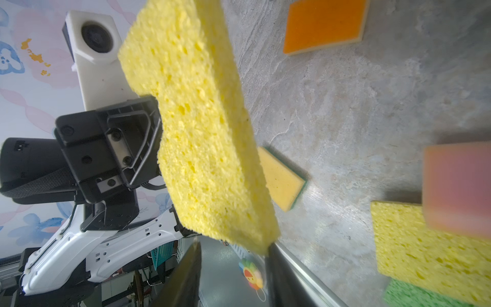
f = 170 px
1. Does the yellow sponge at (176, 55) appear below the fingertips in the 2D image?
no
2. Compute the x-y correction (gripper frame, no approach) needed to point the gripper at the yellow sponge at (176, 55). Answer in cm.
2.3 centimeters left, 8.9 centimeters up
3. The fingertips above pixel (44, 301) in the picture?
yes
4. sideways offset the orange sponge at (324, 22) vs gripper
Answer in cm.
13.5 centimeters right
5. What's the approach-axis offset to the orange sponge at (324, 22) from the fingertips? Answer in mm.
about 233 millimeters
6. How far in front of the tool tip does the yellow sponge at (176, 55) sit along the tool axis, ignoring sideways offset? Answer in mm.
about 22 millimeters
